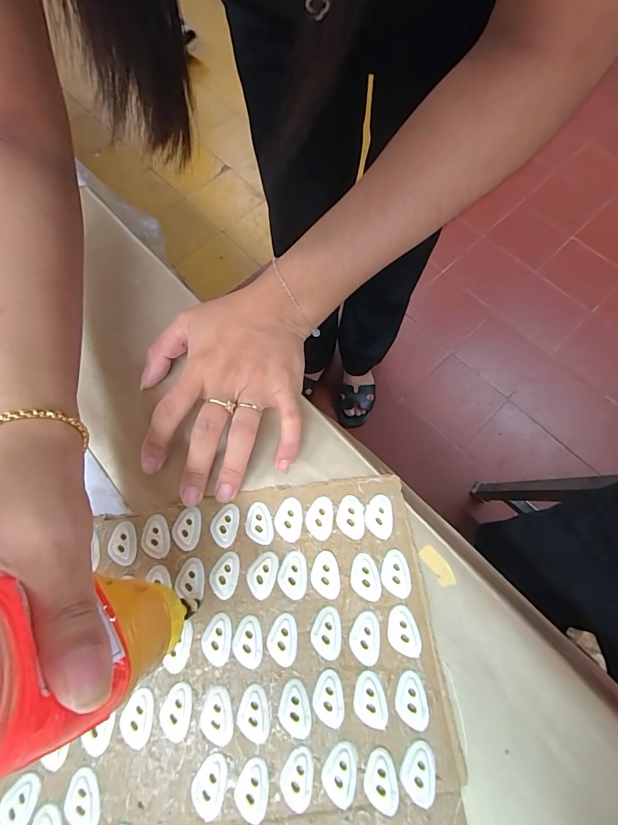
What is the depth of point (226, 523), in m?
0.24
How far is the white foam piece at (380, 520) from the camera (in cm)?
24.4
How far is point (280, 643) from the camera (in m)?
0.22
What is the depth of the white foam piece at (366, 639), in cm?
22.0
